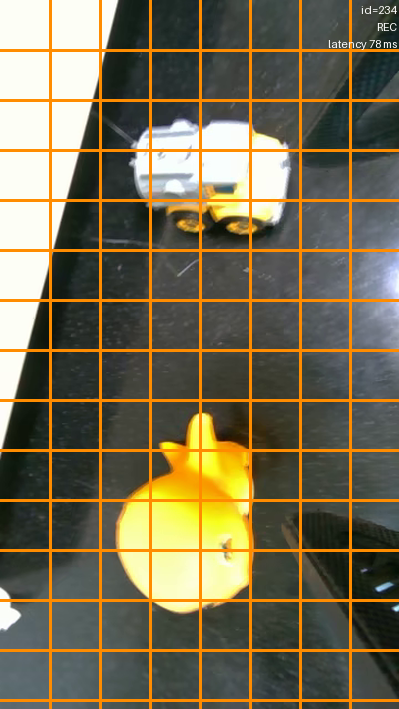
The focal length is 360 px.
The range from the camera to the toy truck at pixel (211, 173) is 23 cm.
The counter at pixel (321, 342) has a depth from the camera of 27 cm.
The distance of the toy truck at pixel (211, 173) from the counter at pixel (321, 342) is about 14 cm.
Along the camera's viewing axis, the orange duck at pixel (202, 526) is 17 cm out.
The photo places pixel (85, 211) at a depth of 35 cm.
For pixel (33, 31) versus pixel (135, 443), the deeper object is pixel (135, 443).
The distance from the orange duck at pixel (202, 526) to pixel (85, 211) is 31 cm.
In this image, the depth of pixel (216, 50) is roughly 30 cm.
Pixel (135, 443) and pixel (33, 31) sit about 30 cm from each other.
